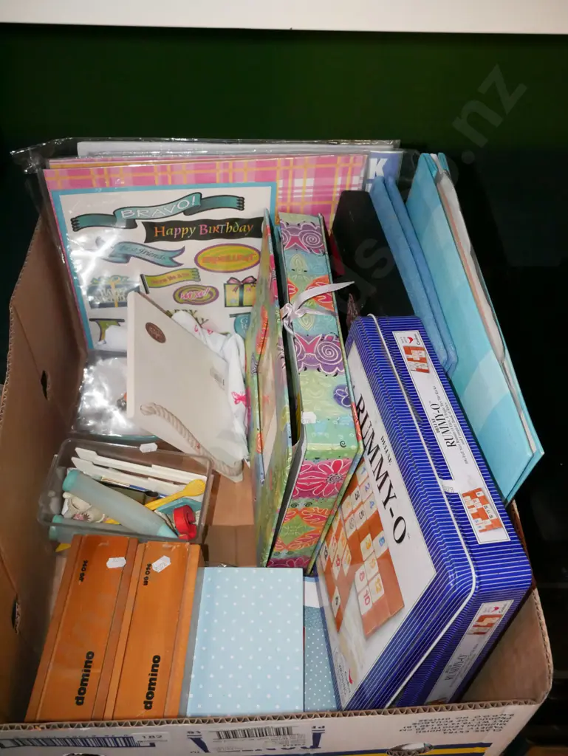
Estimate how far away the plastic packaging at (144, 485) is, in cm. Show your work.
Opposite edges: (45, 486), (208, 507)
Actual size: about 17.3 cm
Apparent size = sqrt((208 - 45)^2 + (507 - 486)^2) = 164 px
Focal length: about 740 px
Depth = focal length * actual size / apparent size = 740 * 17.3 / 164 = 78.1 cm
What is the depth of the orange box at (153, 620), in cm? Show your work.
Opposite edges: (166, 543), (140, 719)
Actual size: about 16.6 cm
Apparent size = sqrt((166 - 140)^2 + (719 - 543)^2) = 178 px
Depth = focal length * actual size / apparent size = 740 * 16.6 / 178 = 69.0 cm
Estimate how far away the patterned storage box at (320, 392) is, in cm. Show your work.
Opposite edges: (318, 216), (306, 570)
Actual size: about 35.8 cm
Apparent size = sqrt((318 - 306)^2 + (570 - 216)^2) = 354 px
Depth = focal length * actual size / apparent size = 740 * 35.8 / 354 = 74.8 cm
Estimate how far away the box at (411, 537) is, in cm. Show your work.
Opposite edges: (373, 315), (433, 704)
Actual size: about 34.8 cm
Apparent size = sqrt((433 - 373)^2 + (704 - 315)^2) = 394 px
Depth = focal length * actual size / apparent size = 740 * 34.8 / 394 = 65.4 cm
